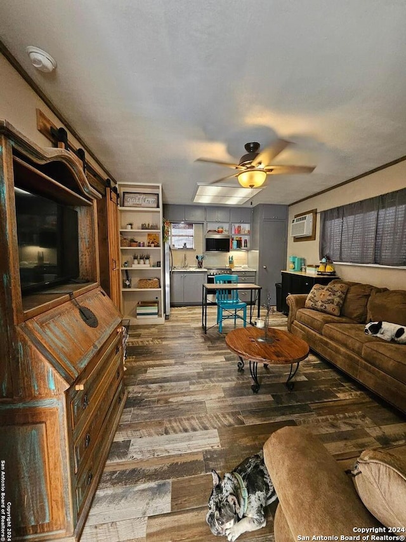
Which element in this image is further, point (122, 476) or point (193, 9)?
point (122, 476)

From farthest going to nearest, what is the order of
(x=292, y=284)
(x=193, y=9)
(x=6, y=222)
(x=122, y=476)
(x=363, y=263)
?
(x=292, y=284) → (x=363, y=263) → (x=122, y=476) → (x=193, y=9) → (x=6, y=222)

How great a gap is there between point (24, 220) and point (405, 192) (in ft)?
12.7

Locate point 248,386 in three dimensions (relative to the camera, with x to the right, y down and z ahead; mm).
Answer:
(475, 1192, 2133)

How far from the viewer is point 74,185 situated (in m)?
1.36

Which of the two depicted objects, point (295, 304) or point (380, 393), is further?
point (295, 304)

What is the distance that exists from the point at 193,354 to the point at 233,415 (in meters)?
1.09

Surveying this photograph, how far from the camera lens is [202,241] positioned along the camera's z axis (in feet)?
18.2

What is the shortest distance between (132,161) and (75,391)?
2725 mm

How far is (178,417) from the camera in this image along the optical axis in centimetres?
172

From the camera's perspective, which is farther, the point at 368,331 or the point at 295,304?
the point at 295,304

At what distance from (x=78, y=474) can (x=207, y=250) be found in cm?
473

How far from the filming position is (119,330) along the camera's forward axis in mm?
1752

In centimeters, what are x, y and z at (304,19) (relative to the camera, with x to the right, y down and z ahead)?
(51, -126, 104)

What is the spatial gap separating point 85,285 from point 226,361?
1.90m

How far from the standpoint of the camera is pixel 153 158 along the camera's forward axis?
265 centimetres

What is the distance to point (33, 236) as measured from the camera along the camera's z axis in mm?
1146

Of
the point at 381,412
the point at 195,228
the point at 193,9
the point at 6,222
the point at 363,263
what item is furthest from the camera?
the point at 195,228

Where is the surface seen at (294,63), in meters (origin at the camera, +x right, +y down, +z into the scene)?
(0.57, -1.29, 1.29)

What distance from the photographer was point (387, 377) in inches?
71.5

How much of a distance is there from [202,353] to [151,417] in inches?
45.8

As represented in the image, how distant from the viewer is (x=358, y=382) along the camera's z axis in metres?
2.19

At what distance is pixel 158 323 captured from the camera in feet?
12.9
